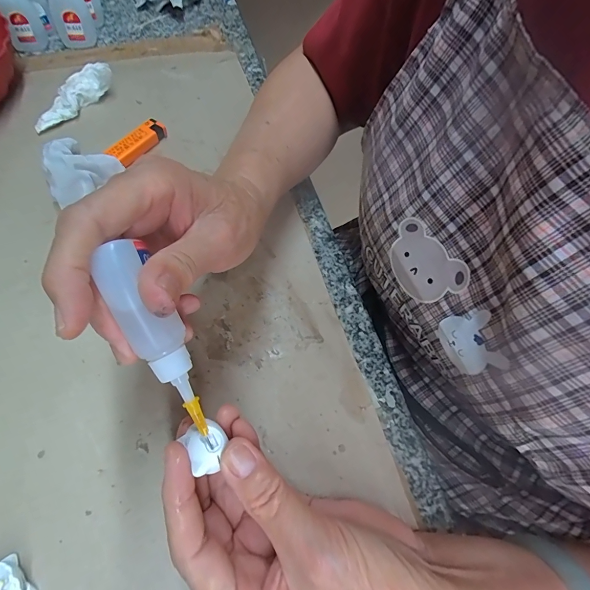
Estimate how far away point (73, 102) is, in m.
0.341
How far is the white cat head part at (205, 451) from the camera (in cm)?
16.2
